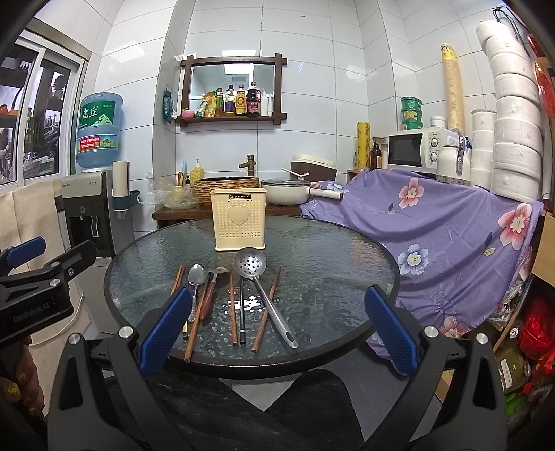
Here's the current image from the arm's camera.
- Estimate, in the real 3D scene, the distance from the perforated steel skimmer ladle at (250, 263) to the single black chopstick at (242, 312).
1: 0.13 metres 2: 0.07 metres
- 1
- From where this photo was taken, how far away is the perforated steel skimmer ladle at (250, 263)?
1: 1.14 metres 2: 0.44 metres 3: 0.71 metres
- 2
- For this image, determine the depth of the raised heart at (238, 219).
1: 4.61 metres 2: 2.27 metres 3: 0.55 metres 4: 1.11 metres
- 3
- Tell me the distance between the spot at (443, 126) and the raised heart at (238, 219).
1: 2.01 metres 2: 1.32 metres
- 2
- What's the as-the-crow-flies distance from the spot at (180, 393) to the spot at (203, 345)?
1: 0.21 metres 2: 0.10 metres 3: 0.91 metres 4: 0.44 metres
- 2
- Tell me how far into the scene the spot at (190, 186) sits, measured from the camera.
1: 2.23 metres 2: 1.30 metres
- 2
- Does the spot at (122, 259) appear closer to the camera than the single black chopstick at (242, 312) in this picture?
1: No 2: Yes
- 1
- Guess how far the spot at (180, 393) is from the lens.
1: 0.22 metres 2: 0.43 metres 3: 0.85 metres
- 1
